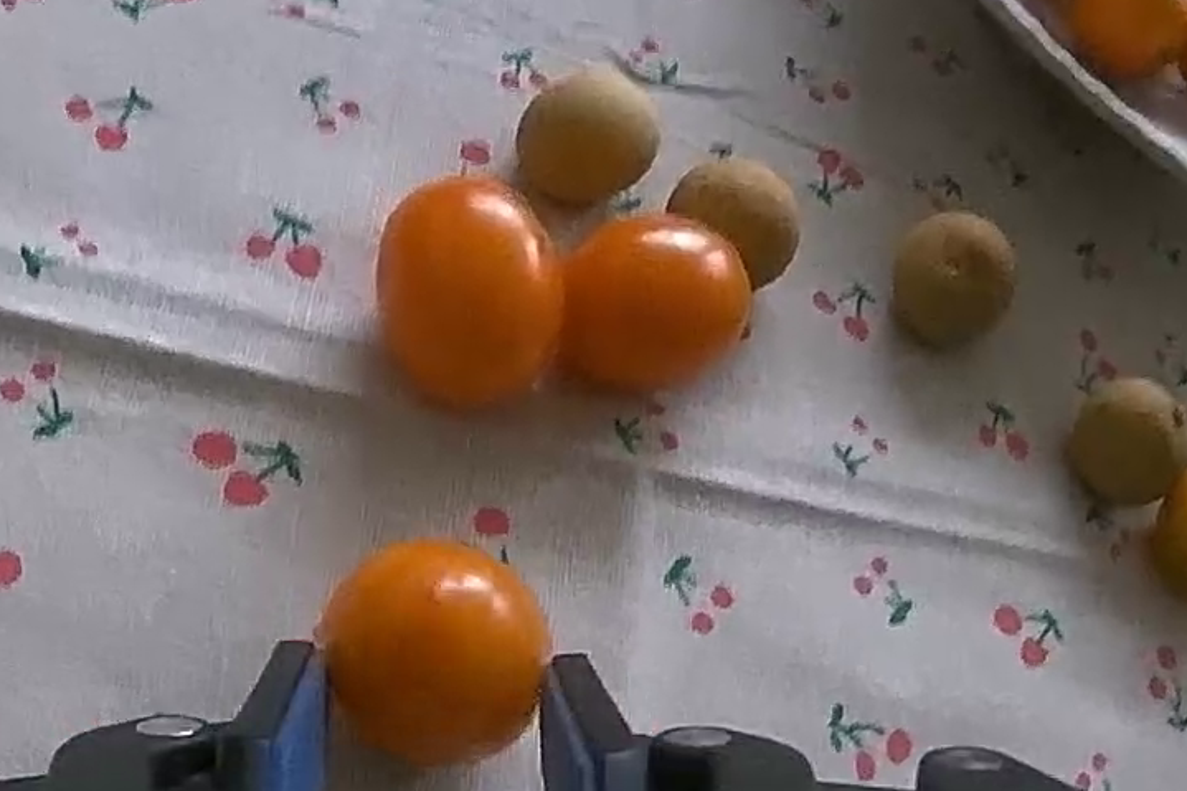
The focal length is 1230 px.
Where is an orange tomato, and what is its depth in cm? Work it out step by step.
Pixel: (435, 648)
Edge pixels: (411, 542), (463, 762)
Apparent size = √((463 − 411)² + (762 − 542)²) = 226 px
Physical size ≈ 3.1 cm
Depth = focal length × physical size / apparent size = 1230 × 3.1 / 226 = 16.9 cm
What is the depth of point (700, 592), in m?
0.207
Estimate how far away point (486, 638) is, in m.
0.159
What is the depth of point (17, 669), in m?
0.172
